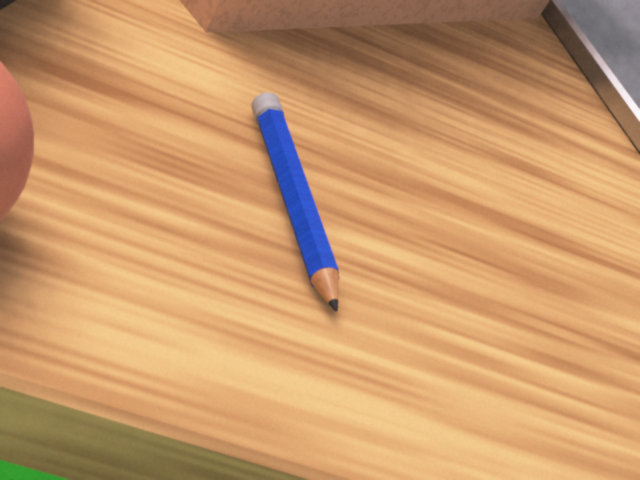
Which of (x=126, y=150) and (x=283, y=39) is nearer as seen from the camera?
(x=126, y=150)

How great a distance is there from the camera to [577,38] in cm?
45.6

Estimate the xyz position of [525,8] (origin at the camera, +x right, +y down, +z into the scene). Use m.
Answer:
(0.095, -0.107, 0.463)

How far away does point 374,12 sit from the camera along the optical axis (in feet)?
1.290

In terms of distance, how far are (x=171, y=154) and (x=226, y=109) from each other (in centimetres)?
3.5

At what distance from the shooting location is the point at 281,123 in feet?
1.010

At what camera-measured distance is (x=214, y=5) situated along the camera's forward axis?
33.7 centimetres

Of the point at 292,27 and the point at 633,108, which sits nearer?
the point at 292,27

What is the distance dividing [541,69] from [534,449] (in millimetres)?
219

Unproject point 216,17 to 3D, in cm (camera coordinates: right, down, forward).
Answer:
(-3.5, -7.6, 34.0)

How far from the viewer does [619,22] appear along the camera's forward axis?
48.5 centimetres

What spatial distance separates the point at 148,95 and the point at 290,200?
0.187ft

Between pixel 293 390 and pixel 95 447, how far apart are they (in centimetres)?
4.9

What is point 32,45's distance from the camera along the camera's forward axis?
0.297 meters

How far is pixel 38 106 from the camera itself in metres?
0.279

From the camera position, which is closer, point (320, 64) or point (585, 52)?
point (320, 64)

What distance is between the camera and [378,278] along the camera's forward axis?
0.949 feet
